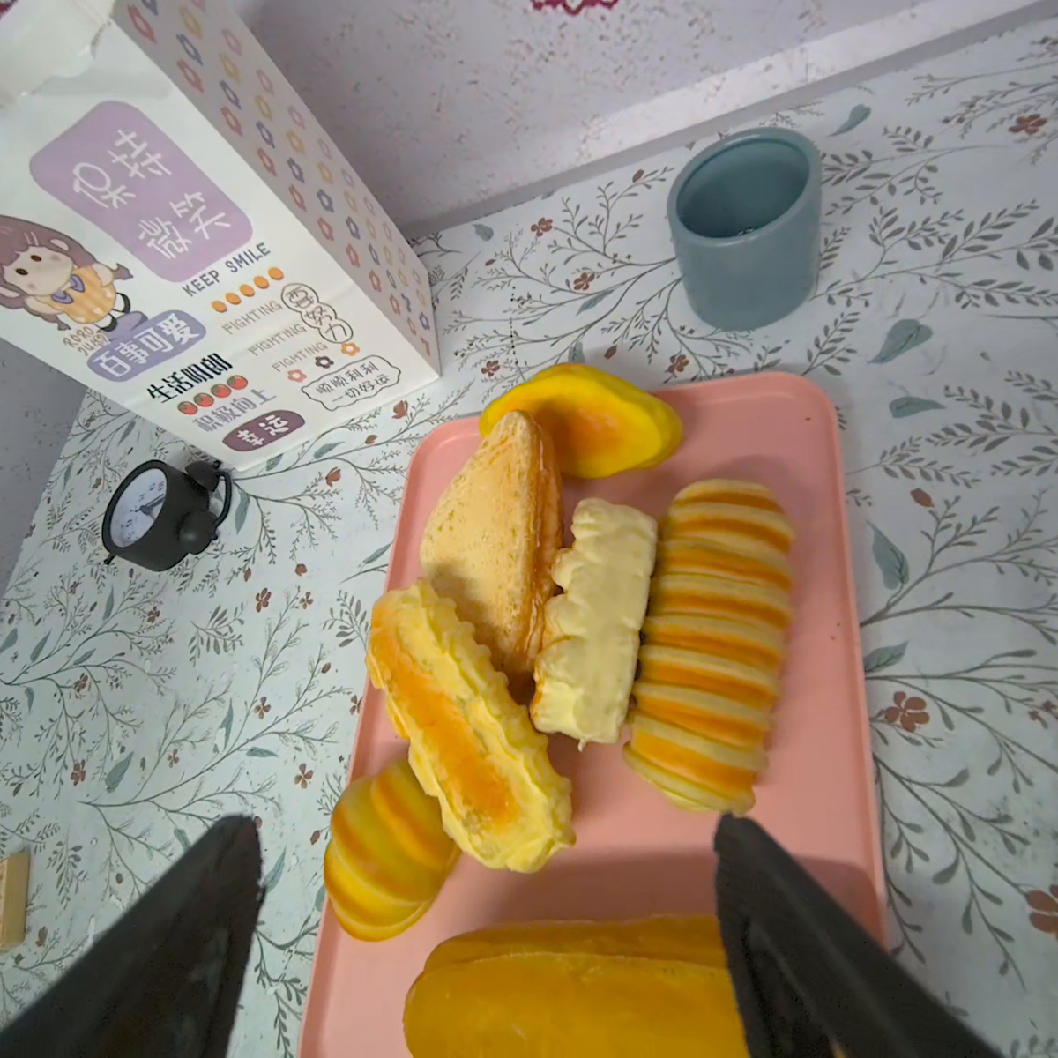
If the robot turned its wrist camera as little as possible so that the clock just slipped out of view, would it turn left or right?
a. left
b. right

b.

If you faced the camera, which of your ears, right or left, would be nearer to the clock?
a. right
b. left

a.

